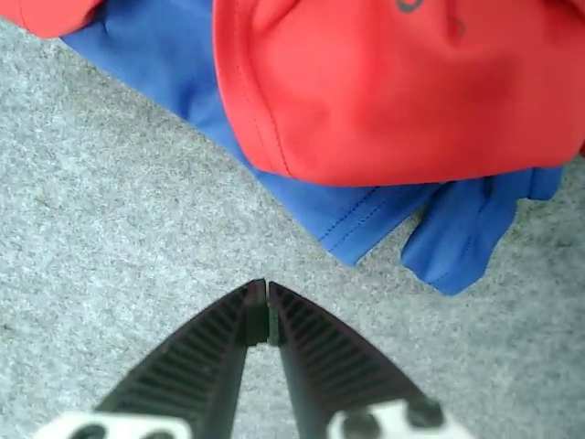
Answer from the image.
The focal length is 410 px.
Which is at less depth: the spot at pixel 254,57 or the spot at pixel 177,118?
the spot at pixel 254,57
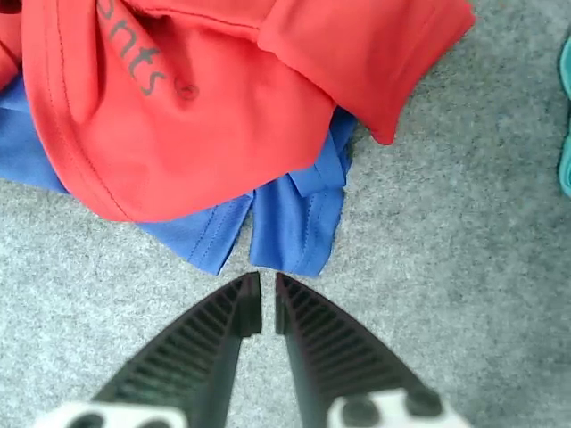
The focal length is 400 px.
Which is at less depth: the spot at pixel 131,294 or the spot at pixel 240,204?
the spot at pixel 240,204
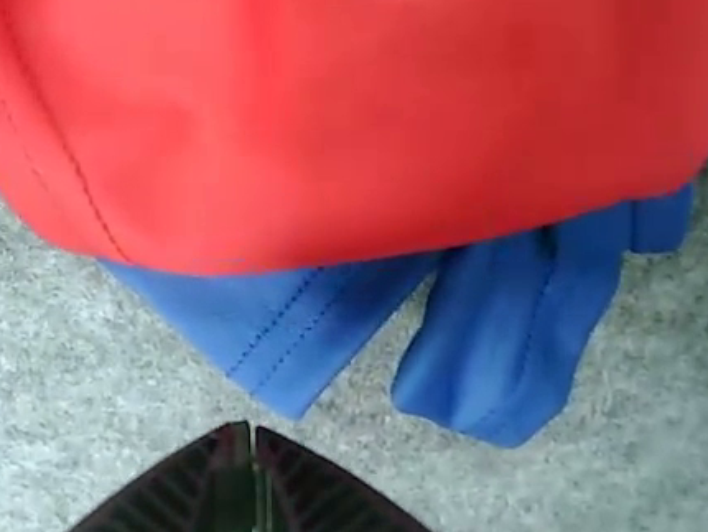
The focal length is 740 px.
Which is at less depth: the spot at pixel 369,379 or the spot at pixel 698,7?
the spot at pixel 698,7
